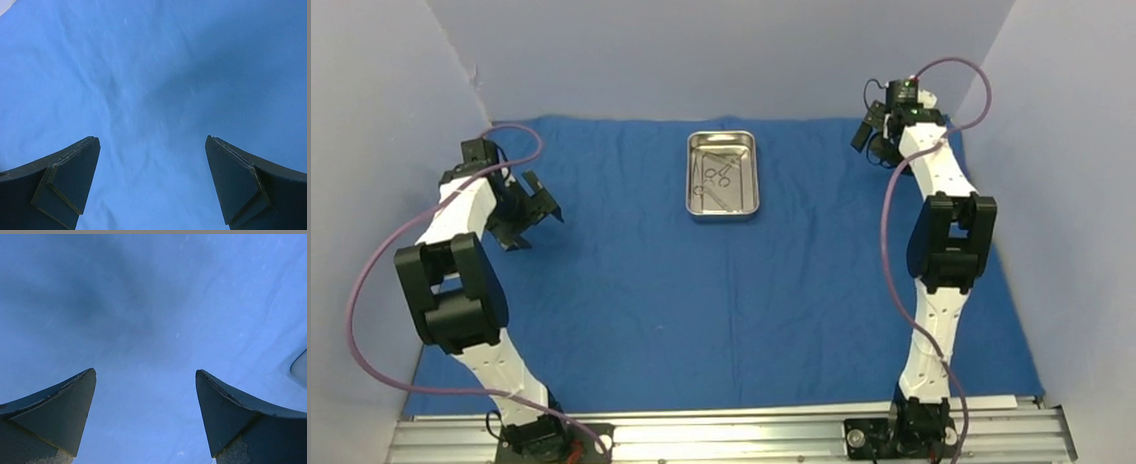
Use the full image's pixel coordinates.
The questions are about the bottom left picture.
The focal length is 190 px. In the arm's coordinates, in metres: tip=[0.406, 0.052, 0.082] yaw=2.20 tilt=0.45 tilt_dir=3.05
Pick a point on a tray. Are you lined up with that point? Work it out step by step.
Tray: pixel (301, 368)
Going straight down, the gripper lands at: (129, 337)
Error right in the image ≈ 0.287 m
Error up in the image ≈ -0.097 m
Image right, in the arm's axes = (cos(yaw), sin(yaw)) = (cos(2.20), sin(2.20)) = (-0.589, 0.808)
Image up, in the arm's axes = (-sin(yaw), cos(yaw)) = (-0.808, -0.589)
Move = error right × image right + error up × image up = 0.287 × (-0.589, 0.808) + (-0.097) × (-0.808, -0.589) = (-0.091, 0.289) m
Goal = tip + move = (0.406, 0.052) + (-0.091, 0.289) = (0.315, 0.341) m
Length of the move = √((-0.091)² + 0.289²) = 0.303 m
Lined up (within 0.02 m)? 0.303 ≥ 0.02, so no
